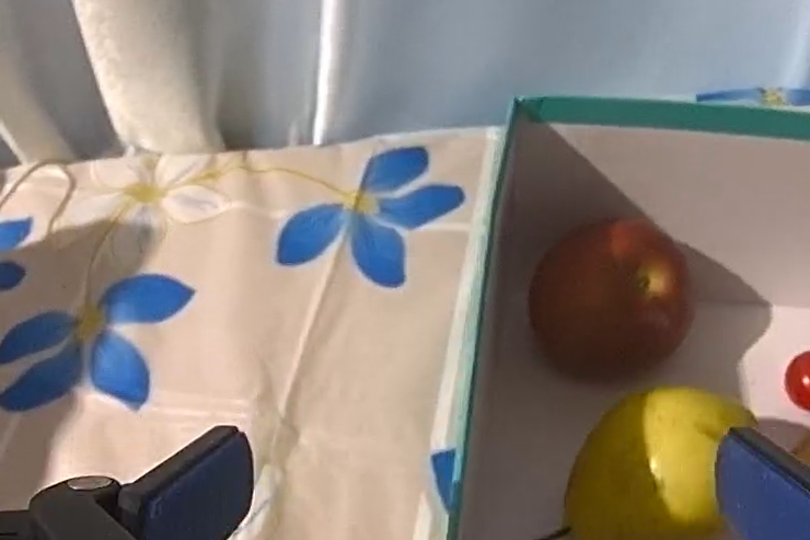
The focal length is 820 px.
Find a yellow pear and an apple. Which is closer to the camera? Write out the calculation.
Yellow pear: at (639, 497), depth ≈ 25.5 cm
Apple: at (609, 299), depth ≈ 30.9 cm
Depths: 25.5 < 30.9
Answer: yellow pear
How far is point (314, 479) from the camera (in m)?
0.31
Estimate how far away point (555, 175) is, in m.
0.34
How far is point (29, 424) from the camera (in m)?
0.32
